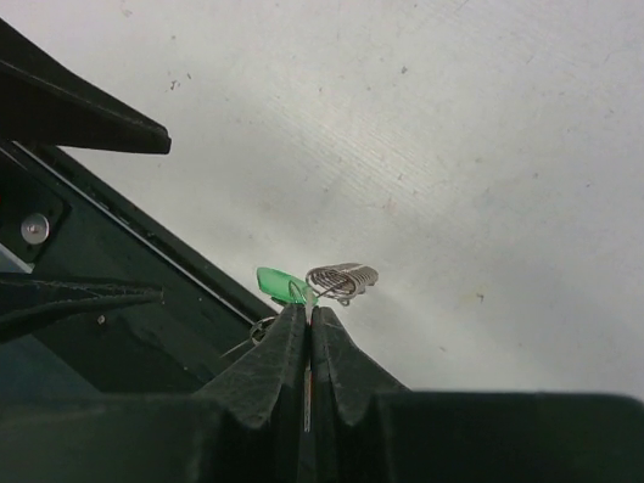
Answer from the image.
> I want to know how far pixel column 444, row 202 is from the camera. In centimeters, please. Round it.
38 centimeters.
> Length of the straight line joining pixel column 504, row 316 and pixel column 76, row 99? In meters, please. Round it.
0.33 meters.
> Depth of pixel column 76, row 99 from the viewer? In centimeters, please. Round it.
15 centimeters.
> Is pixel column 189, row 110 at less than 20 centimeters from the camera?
No.
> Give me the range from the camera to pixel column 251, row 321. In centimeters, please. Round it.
41 centimeters.
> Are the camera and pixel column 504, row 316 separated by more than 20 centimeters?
Yes.
